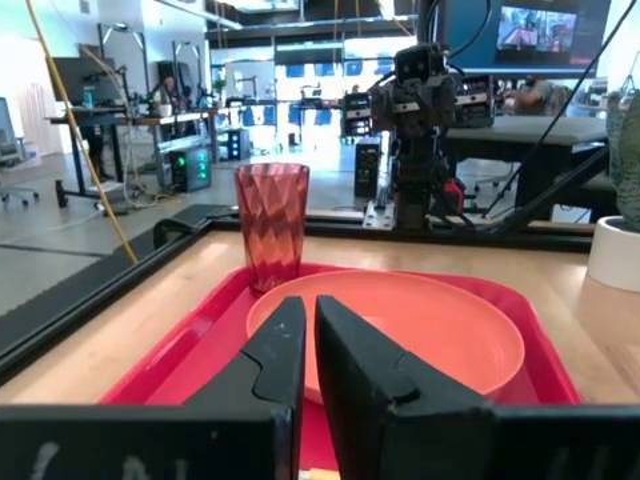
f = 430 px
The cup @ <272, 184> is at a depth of 0.482 m.
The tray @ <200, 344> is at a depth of 0.443 m.
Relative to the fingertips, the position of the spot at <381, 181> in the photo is higher.
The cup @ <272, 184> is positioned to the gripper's left.
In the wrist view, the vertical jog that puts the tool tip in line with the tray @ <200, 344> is 0.192 m down.
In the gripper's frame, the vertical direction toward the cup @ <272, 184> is down.
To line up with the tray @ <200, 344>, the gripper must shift left.
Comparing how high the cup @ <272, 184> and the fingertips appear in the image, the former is higher.
